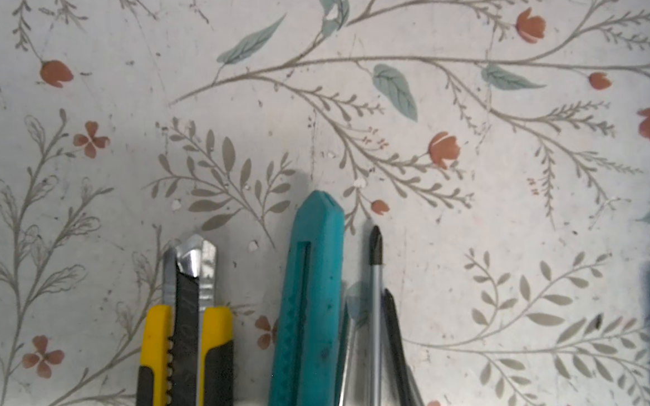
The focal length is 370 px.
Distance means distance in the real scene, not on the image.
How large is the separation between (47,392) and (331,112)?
14.1 cm

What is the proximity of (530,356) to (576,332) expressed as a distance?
19 mm

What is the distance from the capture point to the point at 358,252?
0.450ft

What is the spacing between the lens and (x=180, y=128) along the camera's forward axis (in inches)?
5.39

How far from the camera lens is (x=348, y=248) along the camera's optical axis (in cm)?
13.7

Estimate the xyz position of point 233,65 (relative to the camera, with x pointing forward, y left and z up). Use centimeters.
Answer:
(14.1, 3.4, 4.7)

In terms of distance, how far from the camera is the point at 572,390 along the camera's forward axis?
0.451ft

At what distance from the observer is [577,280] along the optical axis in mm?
142

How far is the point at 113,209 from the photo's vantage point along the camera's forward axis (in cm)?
13.2

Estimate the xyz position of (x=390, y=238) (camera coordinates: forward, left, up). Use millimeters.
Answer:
(138, -23, -13)

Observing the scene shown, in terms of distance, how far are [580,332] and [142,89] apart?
180 mm

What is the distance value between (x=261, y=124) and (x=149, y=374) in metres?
0.09

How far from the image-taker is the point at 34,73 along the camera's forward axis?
135 millimetres

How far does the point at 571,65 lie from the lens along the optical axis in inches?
5.90

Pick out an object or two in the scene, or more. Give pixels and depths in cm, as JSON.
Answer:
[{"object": "yellow-black knife", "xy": [181, 358], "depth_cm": 12.1}, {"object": "teal utility knife", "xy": [302, 340], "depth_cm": 12.2}, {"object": "screwdriver", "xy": [373, 347], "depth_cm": 12.8}]
